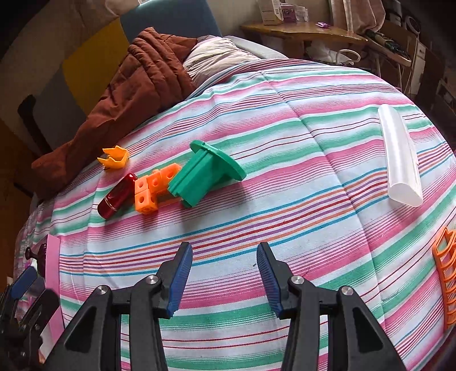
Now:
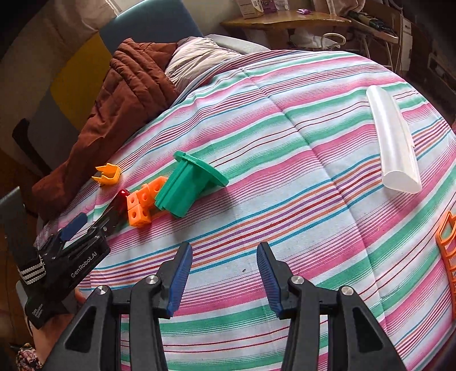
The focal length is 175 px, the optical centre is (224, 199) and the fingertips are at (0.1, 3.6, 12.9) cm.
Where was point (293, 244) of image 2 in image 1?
[304, 242]
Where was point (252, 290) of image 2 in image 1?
[261, 285]
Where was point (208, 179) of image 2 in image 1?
[225, 171]
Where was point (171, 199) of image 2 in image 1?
[186, 186]
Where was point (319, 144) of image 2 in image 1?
[332, 152]
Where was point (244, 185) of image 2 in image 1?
[259, 182]
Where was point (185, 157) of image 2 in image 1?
[205, 146]
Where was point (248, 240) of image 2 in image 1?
[261, 235]
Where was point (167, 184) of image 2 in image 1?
[183, 171]
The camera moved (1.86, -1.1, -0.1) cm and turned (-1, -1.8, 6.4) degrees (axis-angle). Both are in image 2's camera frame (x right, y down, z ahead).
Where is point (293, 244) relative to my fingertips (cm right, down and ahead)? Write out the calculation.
In image 1: (304, 242)
Lens distortion: too large to triangulate
Depth by eye ≈ 13.3 cm
Right of the camera ≈ 5.7 cm
Down from the camera ≈ 3.7 cm
Offset = (right, down, depth) − fingertips = (5.7, 3.7, 13.3) − (0.1, 3.6, 12.9) = (5.6, 0.1, 0.4) cm
Would the fingertips close on that exact spot? no
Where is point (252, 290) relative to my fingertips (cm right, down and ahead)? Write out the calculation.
In image 1: (261, 285)
Lens distortion: large, but it mostly cancels out here
With the camera's turn undone = (261, 285) rotated by (1, 1.8, -6.4) degrees = (276, 277)
Parallax in x = 276 − 252 = 24 px
Pixels from centre = 276 − 224 = 52 px
Depth = (focal length × move right − pixels from centre × move ahead) / parallax = (175 × 1.86 − 52 × (-0.1)) / 24 = (325.5 − (-5.2)) / 24 = 330.7 / 24 = 13.8 cm
Right of the camera ≈ 2.5 cm
Down from the camera ≈ 8.0 cm
Offset = (right, down, depth) − fingertips = (2.5, 8.0, 13.8) − (0.1, 3.6, 12.9) = (2.4, 4.4, 0.9) cm
Would the fingertips close on that exact spot? no
